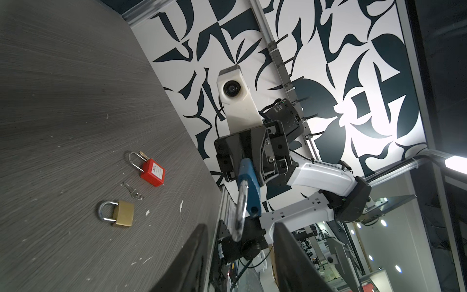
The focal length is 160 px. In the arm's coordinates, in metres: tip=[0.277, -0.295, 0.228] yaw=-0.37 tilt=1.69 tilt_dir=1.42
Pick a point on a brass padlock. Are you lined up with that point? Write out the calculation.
Brass padlock: at (124, 210)
Where the gripper would land, going straight down: below the picture
Error right in the picture ≈ -0.012 m
Error up in the picture ≈ 0.153 m
Picture right, in the arm's axes = (cos(yaw), sin(yaw)) = (cos(-0.37), sin(-0.37)) = (0.932, -0.362)
Picture up, in the arm's axes = (-sin(yaw), cos(yaw)) = (0.362, 0.932)
Move = error right × picture right + error up × picture up = -0.012 × (0.932, -0.362) + 0.153 × (0.362, 0.932) = (0.044, 0.147) m
New position = tip + move = (0.277, -0.295) + (0.044, 0.147) = (0.321, -0.148) m
Distance to move = √(0.044² + 0.147²) = 0.153 m
Lined up (within 0.02 m)? 0.153 ≥ 0.02, so no
